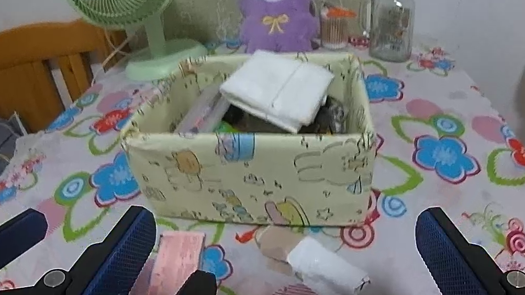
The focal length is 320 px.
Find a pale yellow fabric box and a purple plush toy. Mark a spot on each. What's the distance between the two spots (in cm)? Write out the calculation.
Pale yellow fabric box: at (250, 174), depth ≈ 23.2 cm
Purple plush toy: at (276, 7), depth ≈ 53.6 cm
Difference across the image ≈ 23.4 cm
Depth difference = 53.6 - 23.2 = 30.4 cm
Total distance = √(difference across the image² + depth difference²) = √(23.4² + 30.4²) = 38.4 cm
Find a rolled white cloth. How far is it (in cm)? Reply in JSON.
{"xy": [330, 271], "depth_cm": 21.1}
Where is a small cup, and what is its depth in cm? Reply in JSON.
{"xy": [335, 27], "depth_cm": 58.3}
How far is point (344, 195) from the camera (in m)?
0.236
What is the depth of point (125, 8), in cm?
44.5
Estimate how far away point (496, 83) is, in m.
0.700
